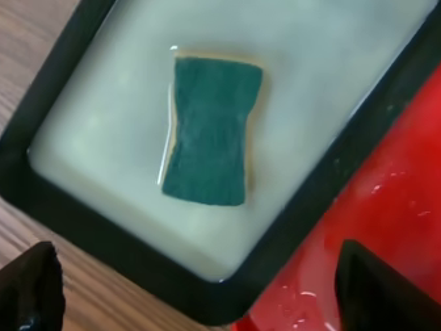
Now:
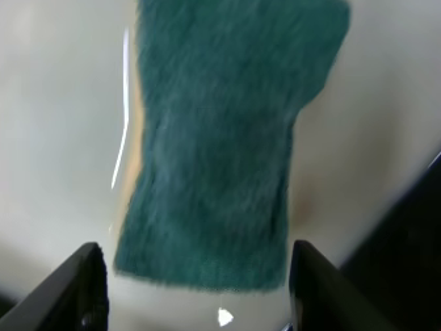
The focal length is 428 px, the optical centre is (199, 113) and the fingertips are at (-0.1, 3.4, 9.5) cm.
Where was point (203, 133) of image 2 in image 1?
[202, 126]
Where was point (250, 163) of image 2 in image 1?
[222, 139]
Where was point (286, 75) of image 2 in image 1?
[237, 100]
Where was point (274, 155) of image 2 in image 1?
[235, 136]
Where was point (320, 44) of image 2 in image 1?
[250, 87]
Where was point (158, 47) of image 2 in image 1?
[182, 90]
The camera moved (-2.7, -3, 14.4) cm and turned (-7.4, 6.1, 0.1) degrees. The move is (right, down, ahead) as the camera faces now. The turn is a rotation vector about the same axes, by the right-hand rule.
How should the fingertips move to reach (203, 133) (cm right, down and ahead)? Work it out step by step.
Match in image 1: (202, 126)
Lens distortion: small
With the camera's turn undone = (202, 126) rotated by (7.4, -6.1, -0.1) degrees = (156, 70)
Disparity in y = 70 - 133 = -63 px
Pixels from centre = 70 - 113 = -43 px
Depth = (focal length × move down - pixels from centre × move ahead) / disparity = (428 × (-3) - (-43) × 14.4) / (-63) = (-1284 - (-619.2)) / (-63) = -664.8 / (-63) = 10.6 cm
Right of the camera = (x - centre x) × depth / focal length = (203 - 199) × 10.6 / 428 = 0.1 cm
Down from the camera = (y - centre y) × depth / focal length = (133 - 113) × 10.6 / 428 = 0.5 cm
From the fingertips = (right, down, depth) - fingertips = (0.1, 0.5, 10.6) - (-0.1, 3.4, 9.5) = (0.2, -2.9, 1.1) cm
Would closing now pinch that exact spot? no
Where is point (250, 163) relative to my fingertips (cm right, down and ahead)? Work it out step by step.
Match in image 1: (222, 139)
Lens distortion: small
With the camera's turn undone = (222, 139) rotated by (7.4, -6.1, -0.1) degrees = (176, 84)
Disparity in y = 84 - 163 = -79 px
Pixels from centre = 84 - 113 = -29 px
Depth = (focal length × move down - pixels from centre × move ahead) / disparity = (428 × (-3) - (-29) × 14.4) / (-79) = (-1284 - (-417.6)) / (-79) = -866.4 / (-79) = 11.0 cm
Right of the camera = (x - centre x) × depth / focal length = (250 - 199) × 11.0 / 428 = 1.3 cm
Down from the camera = (y - centre y) × depth / focal length = (163 - 113) × 11.0 / 428 = 1.3 cm
From the fingertips = (right, down, depth) - fingertips = (1.3, 1.3, 11.0) - (-0.1, 3.4, 9.5) = (1.4, -2.1, 1.5) cm
Would closing now pinch that exact spot? no
